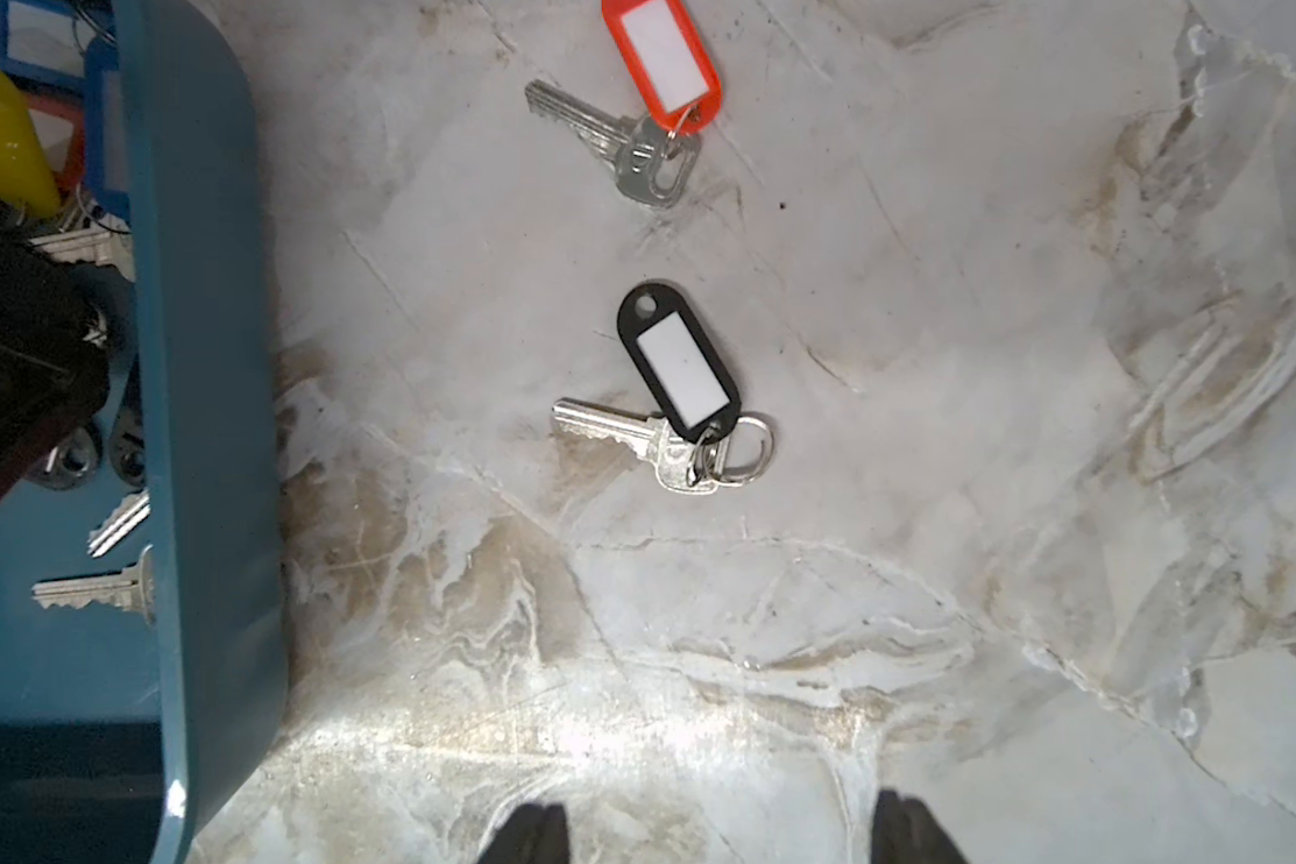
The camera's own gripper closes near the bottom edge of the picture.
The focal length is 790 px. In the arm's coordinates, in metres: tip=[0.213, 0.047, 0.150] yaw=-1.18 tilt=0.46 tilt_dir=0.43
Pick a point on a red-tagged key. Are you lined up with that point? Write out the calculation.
Red-tagged key: pixel (642, 4)
Where the gripper would land: (738, 576)
Offset right in the image ≈ -0.029 m
Offset up in the image ≈ 0.156 m
Image right, in the arm's axes = (cos(yaw), sin(yaw)) = (cos(-1.18), sin(-1.18)) = (0.381, -0.925)
Image up, in the arm's axes = (-sin(yaw), cos(yaw)) = (0.925, 0.381)
Move = offset right × image right + offset up × image up = -0.029 × (0.381, -0.925) + 0.156 × (0.925, 0.381) = (0.133, 0.086) m
Goal = tip + move = (0.213, 0.047) + (0.133, 0.086) = (0.346, 0.133) m
Length of the move = √(0.133² + 0.086²) = 0.158 m
Lined up (within 0.02 m)? 0.158 ≥ 0.02, so no
